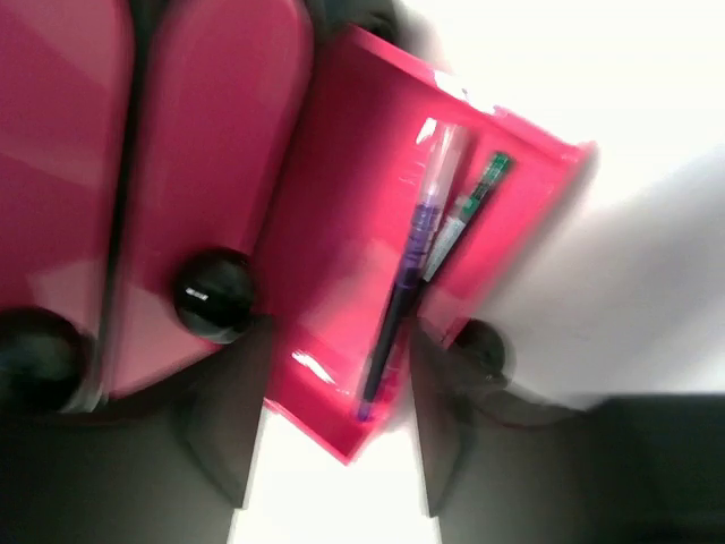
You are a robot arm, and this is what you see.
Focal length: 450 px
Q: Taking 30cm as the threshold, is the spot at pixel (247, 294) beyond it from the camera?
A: nope
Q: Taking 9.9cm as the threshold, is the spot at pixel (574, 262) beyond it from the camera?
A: yep
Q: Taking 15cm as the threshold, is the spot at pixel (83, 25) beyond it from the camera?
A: nope
